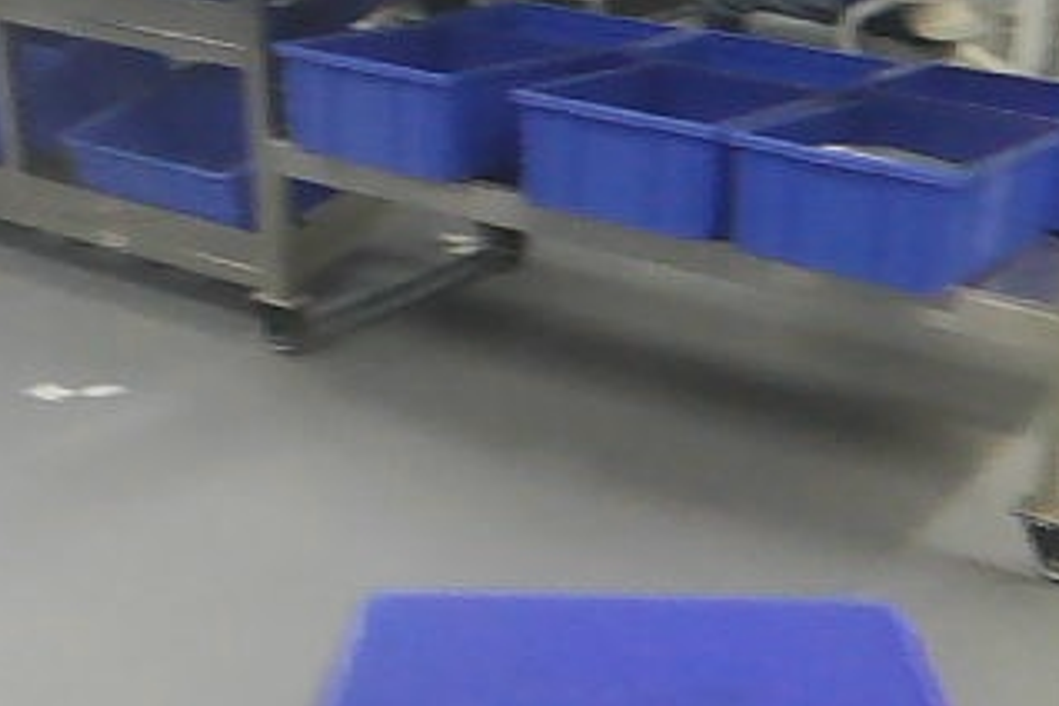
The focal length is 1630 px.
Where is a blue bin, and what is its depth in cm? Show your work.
Location: (907, 194)
Edge pixels: (739, 169), (1048, 217)
Apparent span = √((1048 − 739)² + (217 − 169)²) = 313 px
Actual span ≈ 42.3 cm
Depth = focal length × actual span / apparent span = 1630 × 42.3 / 313 = 220.3 cm
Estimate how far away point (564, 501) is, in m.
2.417
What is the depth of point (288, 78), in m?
2.720
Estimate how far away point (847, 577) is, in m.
2.231
